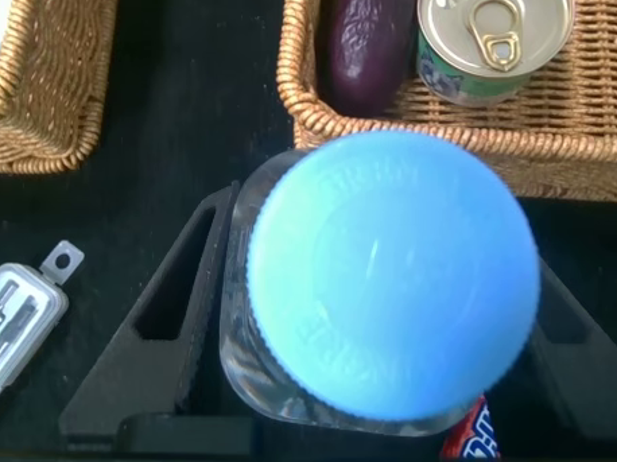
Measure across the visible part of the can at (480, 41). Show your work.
True span ~ 6.3 cm
Edges: (419, 41), (566, 41)
Span in the image = 566 - 419 = 147 px
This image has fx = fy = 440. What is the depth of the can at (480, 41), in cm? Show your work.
Distance from the camera = focal length * true span / span in the image = 440 * 6.3 / 147 = 18.9 cm
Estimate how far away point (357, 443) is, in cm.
20.1
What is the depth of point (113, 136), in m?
0.23
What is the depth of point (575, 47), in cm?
22.8
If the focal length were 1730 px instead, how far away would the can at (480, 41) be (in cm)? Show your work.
Distance from the camera = focal length * true span / span in the image = 1730 * 6.3 / 147 = 74.1 cm
